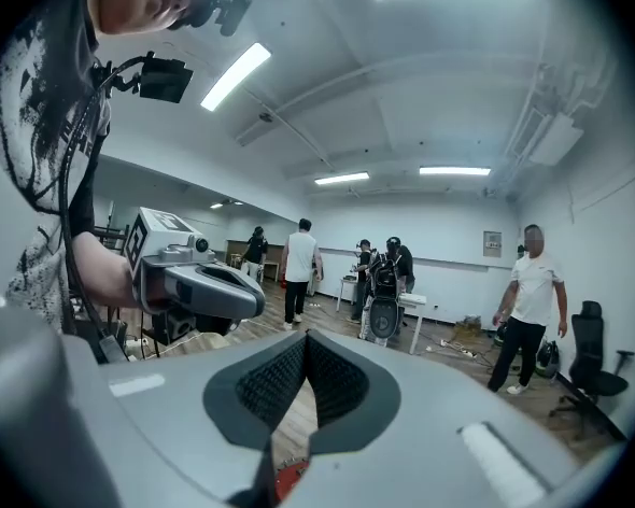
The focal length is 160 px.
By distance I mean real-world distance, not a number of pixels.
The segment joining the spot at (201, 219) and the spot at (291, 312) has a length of 567 centimetres.
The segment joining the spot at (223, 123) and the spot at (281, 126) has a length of 131 centimetres.
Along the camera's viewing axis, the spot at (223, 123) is 257 centimetres out.
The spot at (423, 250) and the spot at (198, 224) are 759 centimetres apart.
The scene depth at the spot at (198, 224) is 547 centimetres.
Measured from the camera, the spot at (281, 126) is 267 centimetres away.
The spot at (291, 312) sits 253 centimetres from the camera.
